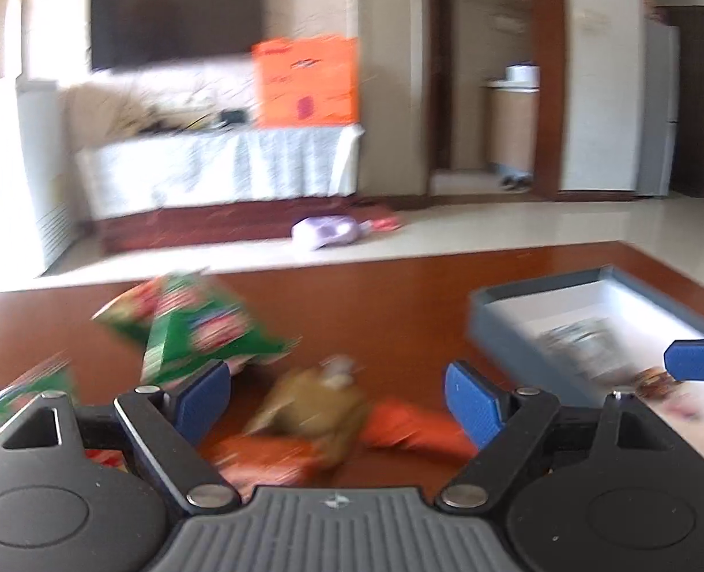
**Question:** Please estimate how far the spot at pixel [113, 274] lies from the spot at pixel [157, 177]. I need it in centimetres. Round it. Number only.
**Answer:** 46

**Question:** Need the camera-distance difference: the spot at pixel [368, 176] minus the spot at pixel [307, 386]. I need it in centimetres. Round it. Number only.
**Answer:** 204

**Question:** The spot at pixel [15, 316] and the spot at pixel [157, 177]: which is further from the camera?
**Answer:** spot at pixel [157, 177]

**Question:** Guess how far the spot at pixel [288, 339] is from the lens. I need it in centimetres. Round it. Number only.
**Answer:** 35

**Question:** Which one is deeper in the image, the spot at pixel [85, 142] or the spot at pixel [113, 274]?
**Answer:** spot at pixel [85, 142]

**Question:** What distance separates the spot at pixel [15, 316] from the spot at pixel [85, 142] in centimetres? Round it. Number only.
**Answer:** 205

